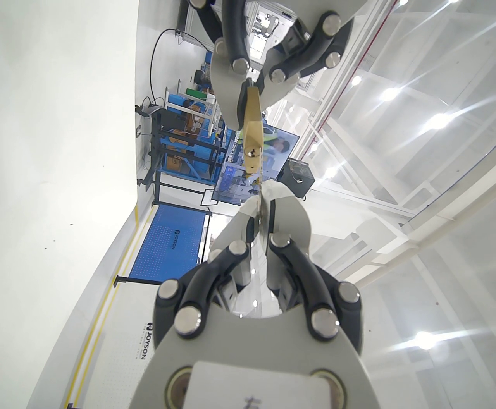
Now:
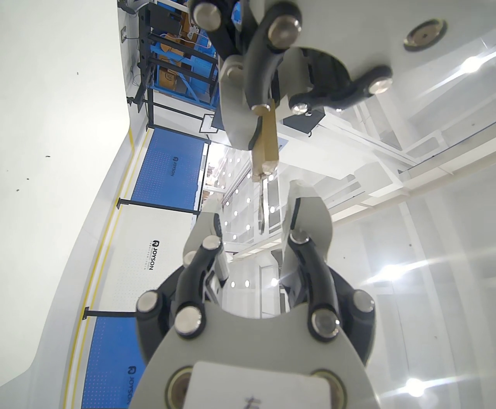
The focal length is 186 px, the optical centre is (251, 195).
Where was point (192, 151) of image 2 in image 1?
[193, 223]
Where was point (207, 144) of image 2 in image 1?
[208, 216]
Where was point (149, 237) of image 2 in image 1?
[144, 318]
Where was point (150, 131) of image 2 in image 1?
[155, 208]
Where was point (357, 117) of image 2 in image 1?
[347, 179]
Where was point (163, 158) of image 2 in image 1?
[166, 231]
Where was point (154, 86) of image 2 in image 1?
[161, 169]
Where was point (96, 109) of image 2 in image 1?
[110, 189]
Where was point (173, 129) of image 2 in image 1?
[176, 204]
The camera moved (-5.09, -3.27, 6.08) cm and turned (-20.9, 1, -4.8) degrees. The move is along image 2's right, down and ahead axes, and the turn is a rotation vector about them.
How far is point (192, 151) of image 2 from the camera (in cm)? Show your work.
Match in image 1: (193, 223)
Lens distortion: small
With the camera's turn undone = (193, 223) rotated by (20.9, -1, 4.8) degrees = (189, 149)
Disparity in x = 189 - 192 = -3 px, too small to triangulate
Depth ≈ 306.5 cm
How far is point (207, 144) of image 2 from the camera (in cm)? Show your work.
Match in image 1: (208, 216)
Lens distortion: small
With the camera's turn undone = (208, 216) rotated by (20.9, -1, 4.8) degrees = (204, 143)
Disparity in x = 204 - 207 = -3 px, too small to triangulate
Depth ≈ 323.2 cm
